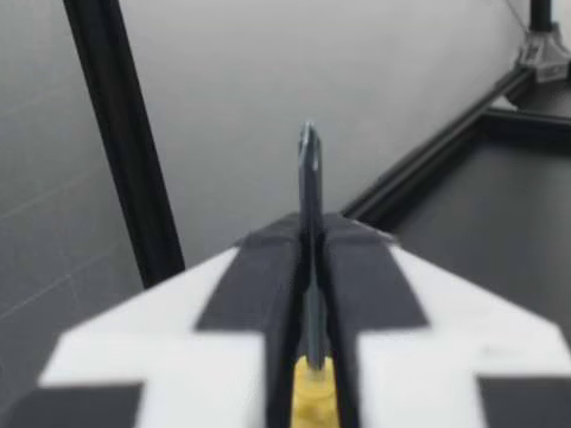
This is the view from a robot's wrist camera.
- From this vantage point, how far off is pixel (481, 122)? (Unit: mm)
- 724 mm
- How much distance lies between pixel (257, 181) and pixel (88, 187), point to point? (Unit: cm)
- 12.6 cm
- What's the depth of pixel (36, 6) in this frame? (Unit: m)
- 0.391 m
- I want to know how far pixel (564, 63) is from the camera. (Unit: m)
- 0.820 m
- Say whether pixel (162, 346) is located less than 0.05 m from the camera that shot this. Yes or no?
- no
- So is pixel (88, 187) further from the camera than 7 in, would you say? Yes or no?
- yes
